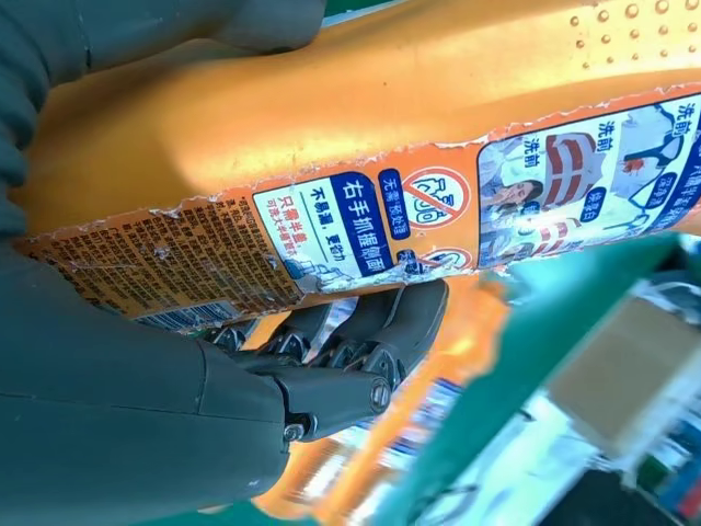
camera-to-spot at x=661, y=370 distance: 63.7 cm
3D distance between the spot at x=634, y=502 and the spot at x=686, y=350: 122.7 cm
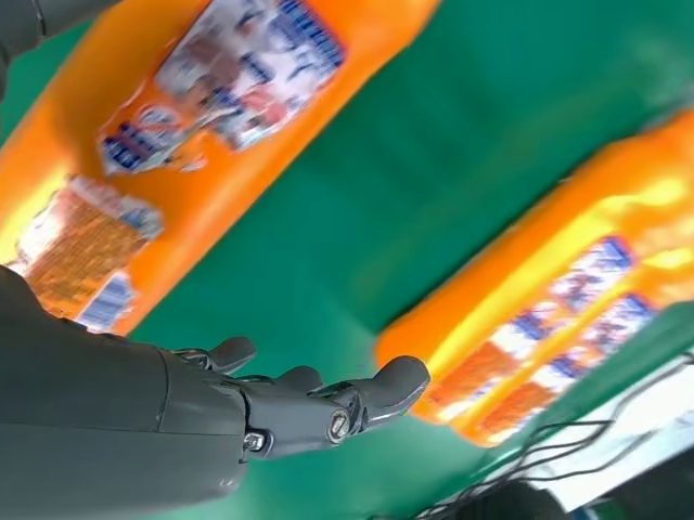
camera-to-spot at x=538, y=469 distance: 65.5 cm
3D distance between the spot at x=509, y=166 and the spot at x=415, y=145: 6.8 cm
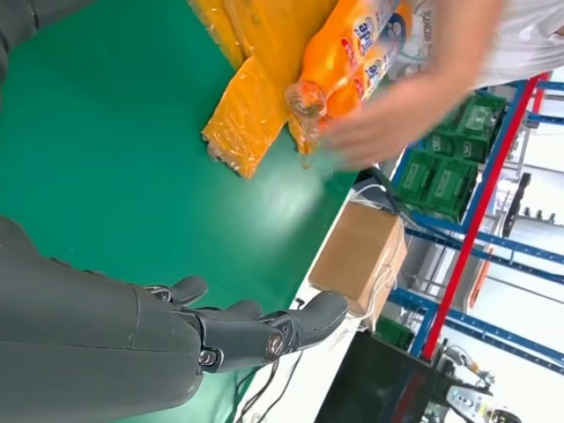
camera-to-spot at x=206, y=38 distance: 39.6 cm
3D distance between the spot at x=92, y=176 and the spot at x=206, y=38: 18.7 cm
